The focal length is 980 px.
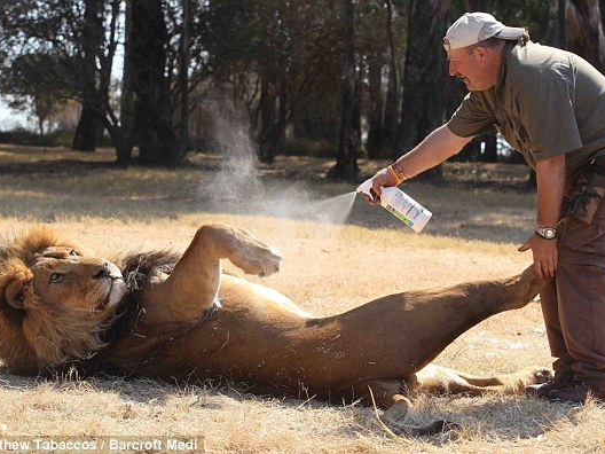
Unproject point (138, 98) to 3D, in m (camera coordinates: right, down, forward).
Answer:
(-3.85, -3.02, 23.11)

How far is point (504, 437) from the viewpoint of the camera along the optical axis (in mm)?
4139

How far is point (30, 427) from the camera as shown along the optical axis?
13.5 feet

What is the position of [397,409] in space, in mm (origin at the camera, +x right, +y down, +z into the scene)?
(419, 811, 4357)

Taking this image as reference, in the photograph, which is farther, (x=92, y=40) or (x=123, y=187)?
(x=92, y=40)

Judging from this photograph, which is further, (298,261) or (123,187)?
(123,187)

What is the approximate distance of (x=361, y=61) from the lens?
3044cm

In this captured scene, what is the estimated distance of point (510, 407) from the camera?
466cm

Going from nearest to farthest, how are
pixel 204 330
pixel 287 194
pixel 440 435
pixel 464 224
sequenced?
pixel 440 435
pixel 204 330
pixel 464 224
pixel 287 194

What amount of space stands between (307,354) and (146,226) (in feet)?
22.8

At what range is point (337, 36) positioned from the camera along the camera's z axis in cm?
2857

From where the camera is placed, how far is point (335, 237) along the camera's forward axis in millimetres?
11433

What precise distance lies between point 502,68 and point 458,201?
1311 cm

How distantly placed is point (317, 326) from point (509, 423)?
1072 millimetres

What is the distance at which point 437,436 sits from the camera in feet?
13.5

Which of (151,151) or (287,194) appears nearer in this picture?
(287,194)

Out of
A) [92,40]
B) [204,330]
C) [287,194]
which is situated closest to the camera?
[204,330]

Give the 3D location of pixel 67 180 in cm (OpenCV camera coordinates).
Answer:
(-473, -93, 1986)

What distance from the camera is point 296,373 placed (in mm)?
4861

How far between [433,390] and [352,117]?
16194 millimetres

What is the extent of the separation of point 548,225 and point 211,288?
172 cm

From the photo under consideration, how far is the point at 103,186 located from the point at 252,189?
2.80 m

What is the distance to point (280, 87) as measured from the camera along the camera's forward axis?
29.7 metres
